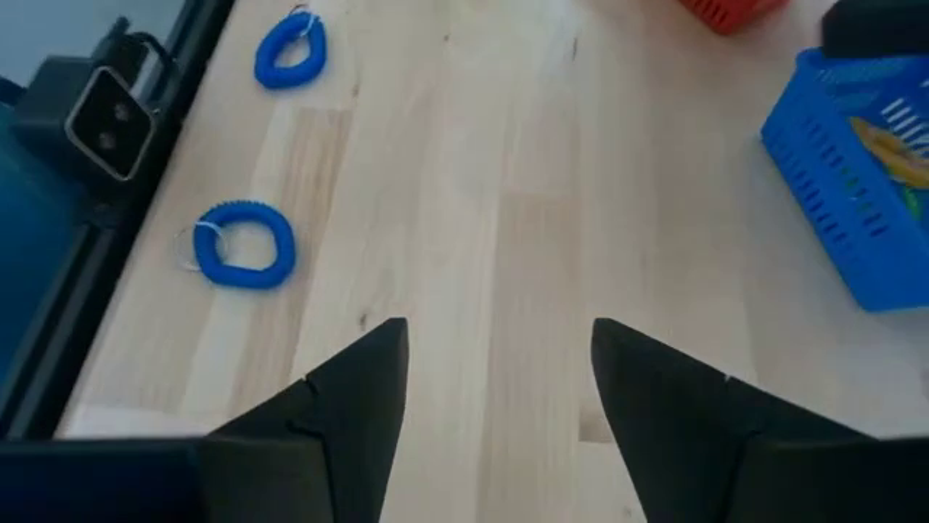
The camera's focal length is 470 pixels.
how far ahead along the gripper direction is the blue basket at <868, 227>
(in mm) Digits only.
138
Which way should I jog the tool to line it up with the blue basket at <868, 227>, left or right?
right
